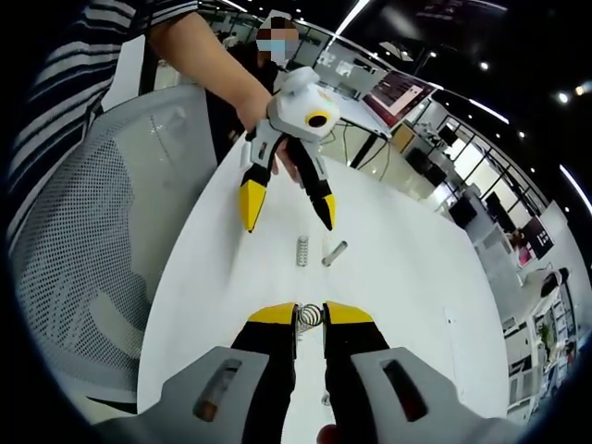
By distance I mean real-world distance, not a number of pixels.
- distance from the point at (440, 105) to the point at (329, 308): 262 inches
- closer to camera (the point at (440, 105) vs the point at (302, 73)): The point at (302, 73)
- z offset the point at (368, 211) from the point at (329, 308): 15 inches
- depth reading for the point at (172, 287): 7 inches
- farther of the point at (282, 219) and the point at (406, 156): The point at (406, 156)
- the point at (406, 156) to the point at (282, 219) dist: 201 inches
